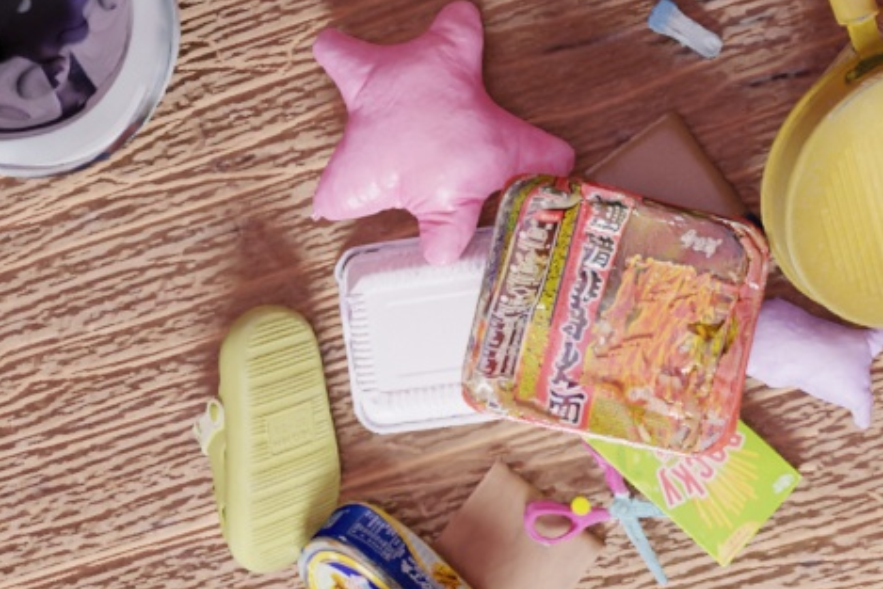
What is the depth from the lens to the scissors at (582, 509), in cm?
122.4
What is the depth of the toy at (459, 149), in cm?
120.5
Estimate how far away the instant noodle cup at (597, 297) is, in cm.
115.0
